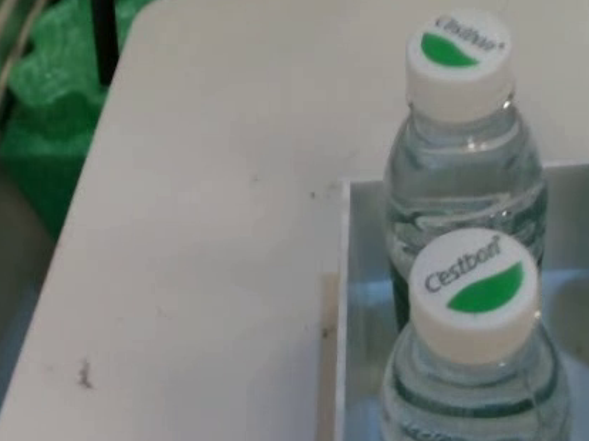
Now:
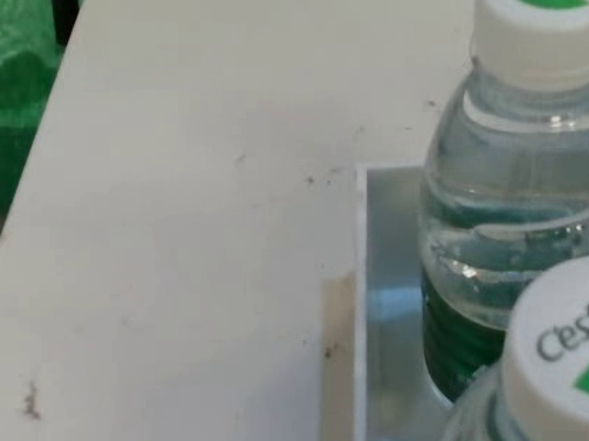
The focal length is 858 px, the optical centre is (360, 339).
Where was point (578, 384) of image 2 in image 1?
[449, 305]
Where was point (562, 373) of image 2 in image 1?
[440, 299]
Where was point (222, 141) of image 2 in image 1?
[239, 164]
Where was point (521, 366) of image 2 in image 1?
[416, 297]
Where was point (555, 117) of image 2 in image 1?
[470, 140]
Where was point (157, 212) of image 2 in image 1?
[185, 223]
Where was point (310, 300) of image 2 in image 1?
[311, 293]
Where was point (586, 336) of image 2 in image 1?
[456, 276]
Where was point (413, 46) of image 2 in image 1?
[400, 82]
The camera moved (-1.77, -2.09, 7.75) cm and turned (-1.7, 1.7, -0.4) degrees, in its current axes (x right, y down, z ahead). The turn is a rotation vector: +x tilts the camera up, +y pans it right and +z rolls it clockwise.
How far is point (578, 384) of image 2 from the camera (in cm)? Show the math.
Match in image 1: (449, 305)
Lens distortion: small
Without the rotation = (449, 305) rotated by (1.7, -1.7, 0.4) degrees = (424, 280)
Parallax in x = 424 - 578 = -154 px
Pixels from centre = 424 - 360 = 64 px
Depth = (focal length × move right - pixels from centre × move ahead) / parallax = (858 × (-1.77) - 64 × 7.75) / (-154) = (-1518.66 - 496) / (-154) = -2014.66 / (-154) = 13.1 cm
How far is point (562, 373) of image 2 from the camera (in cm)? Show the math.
Match in image 1: (440, 299)
Lens distortion: small
Without the rotation = (440, 299) rotated by (1.7, -1.7, 0.4) degrees = (415, 274)
Parallax in x = 415 - 562 = -147 px
Pixels from centre = 415 - 360 = 55 px
Depth = (focal length × move right - pixels from centre × move ahead) / parallax = (858 × (-1.77) - 55 × 7.75) / (-147) = (-1518.66 - 426.25) / (-147) = -1944.91 / (-147) = 13.2 cm
